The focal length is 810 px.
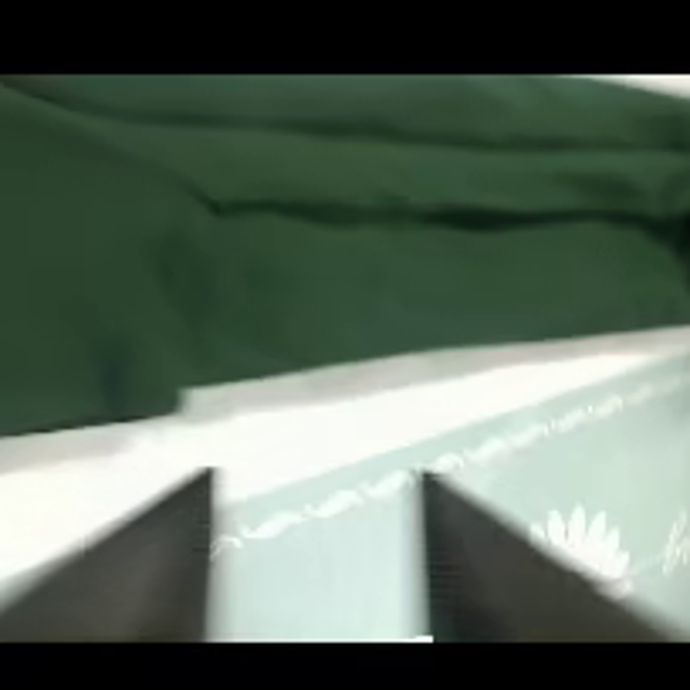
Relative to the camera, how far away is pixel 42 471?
321 millimetres

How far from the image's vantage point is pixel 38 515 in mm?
320

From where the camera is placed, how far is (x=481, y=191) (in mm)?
446

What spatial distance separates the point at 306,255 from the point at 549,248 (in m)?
0.166

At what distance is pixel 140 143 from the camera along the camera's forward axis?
0.343m

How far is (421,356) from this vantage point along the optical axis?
1.404ft

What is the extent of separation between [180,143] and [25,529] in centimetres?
17.4

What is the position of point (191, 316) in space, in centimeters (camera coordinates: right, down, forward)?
(-6.8, -1.3, 35.9)

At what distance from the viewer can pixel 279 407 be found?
380 mm

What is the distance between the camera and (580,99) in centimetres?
48.0

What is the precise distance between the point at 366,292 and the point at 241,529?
13.0cm

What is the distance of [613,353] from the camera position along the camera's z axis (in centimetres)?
51.3

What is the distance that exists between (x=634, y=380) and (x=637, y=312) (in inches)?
1.71

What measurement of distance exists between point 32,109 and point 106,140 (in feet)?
0.101

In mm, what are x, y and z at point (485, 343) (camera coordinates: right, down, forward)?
(78, -1, 453)

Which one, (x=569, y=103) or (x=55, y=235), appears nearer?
(x=55, y=235)

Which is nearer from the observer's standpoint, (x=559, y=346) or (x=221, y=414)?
(x=221, y=414)

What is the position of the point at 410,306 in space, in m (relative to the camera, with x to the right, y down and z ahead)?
(0.034, -0.020, 0.421)

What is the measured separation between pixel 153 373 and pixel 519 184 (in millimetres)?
236

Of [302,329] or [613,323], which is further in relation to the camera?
[613,323]

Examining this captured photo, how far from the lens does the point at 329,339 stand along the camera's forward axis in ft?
1.299
